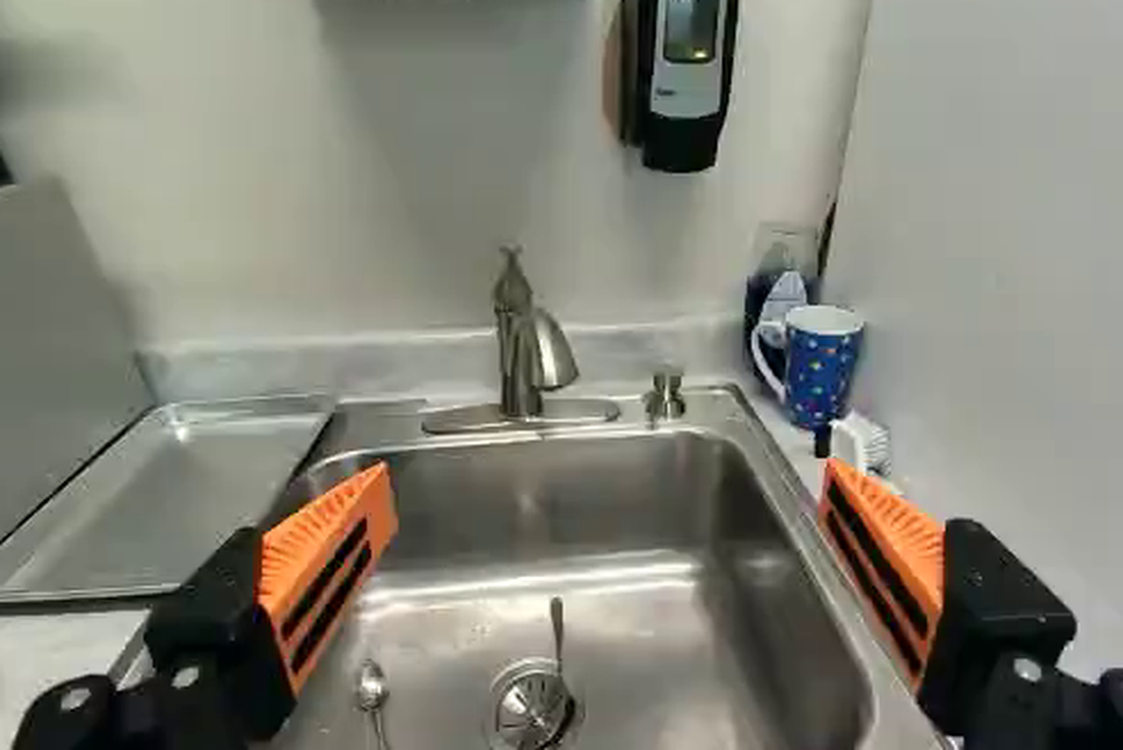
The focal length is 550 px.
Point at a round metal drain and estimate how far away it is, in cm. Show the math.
Location: (531, 719)
Edge pixels: (488, 711), (582, 711)
Apparent span = 582 − 488 = 94 px
True span ≈ 10.4 cm
Depth = focal length × true span ÷ apparent span = 550 × 10.4 ÷ 94 = 60.9 cm
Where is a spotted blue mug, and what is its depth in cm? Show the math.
Location: (821, 336)
Edge pixels: (788, 418), (812, 306)
Apparent span = √((812 − 788)² + (418 − 306)²) = 115 px
True span ≈ 14.5 cm
Depth = focal length × true span ÷ apparent span = 550 × 14.5 ÷ 115 = 69.3 cm
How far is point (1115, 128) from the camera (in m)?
0.35
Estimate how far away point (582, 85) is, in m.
0.66
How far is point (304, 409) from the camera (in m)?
0.73
